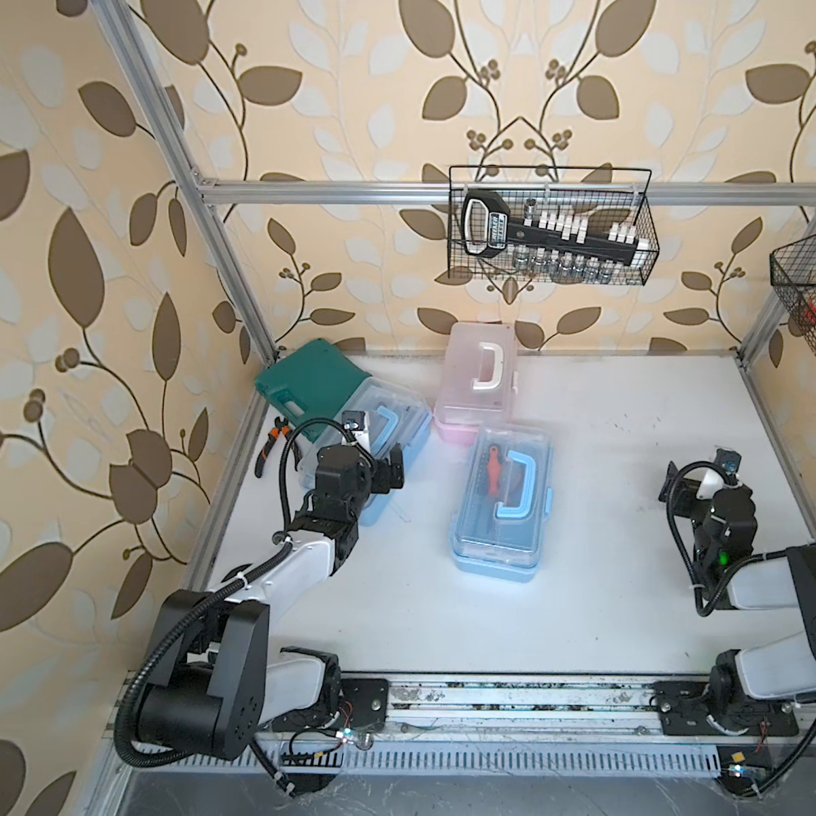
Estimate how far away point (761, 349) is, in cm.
121.3
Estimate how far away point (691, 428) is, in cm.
108.6
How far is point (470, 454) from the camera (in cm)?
99.4
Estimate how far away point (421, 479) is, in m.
1.052
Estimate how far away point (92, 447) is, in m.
0.712
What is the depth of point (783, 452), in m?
1.101
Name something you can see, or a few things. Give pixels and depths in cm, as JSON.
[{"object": "black socket set holder", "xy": [538, 242], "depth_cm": 87.2}]
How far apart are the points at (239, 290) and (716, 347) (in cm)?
113.3
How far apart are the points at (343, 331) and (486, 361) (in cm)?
38.8
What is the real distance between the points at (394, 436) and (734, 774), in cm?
73.8
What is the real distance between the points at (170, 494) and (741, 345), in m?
1.289
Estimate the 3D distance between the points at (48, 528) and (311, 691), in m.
0.397
